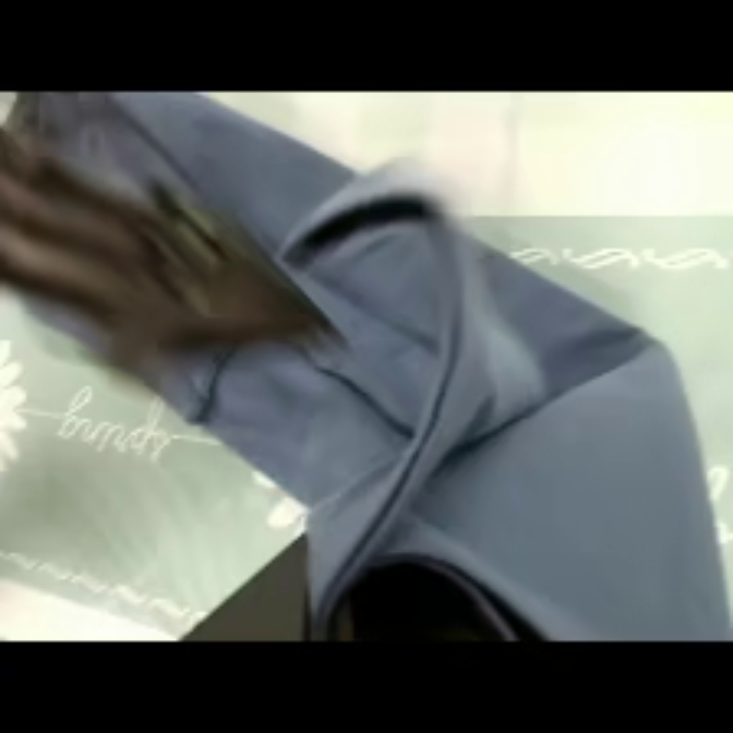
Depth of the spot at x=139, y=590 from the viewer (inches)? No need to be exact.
20

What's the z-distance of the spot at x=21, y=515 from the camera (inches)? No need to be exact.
22

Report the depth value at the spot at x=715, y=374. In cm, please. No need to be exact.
33

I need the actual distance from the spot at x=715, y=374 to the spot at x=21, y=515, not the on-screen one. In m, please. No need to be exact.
0.46

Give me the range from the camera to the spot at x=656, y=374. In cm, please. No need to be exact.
33

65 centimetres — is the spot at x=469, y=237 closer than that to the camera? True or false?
True.

